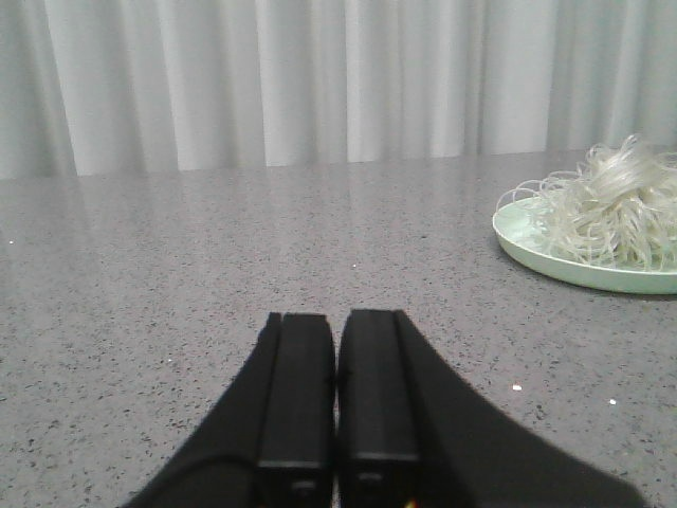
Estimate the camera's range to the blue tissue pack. no blue tissue pack in this image
What distance separates the spot at pixel <648, 447> from the camera? approximately 8.8 inches
Point to the vermicelli. <614, 206>
what is distance of the scale to the camera not in this picture
What's the distance between the spot at pixel <363, 116> and the spot at pixel <277, 419>? approximately 28.5 inches
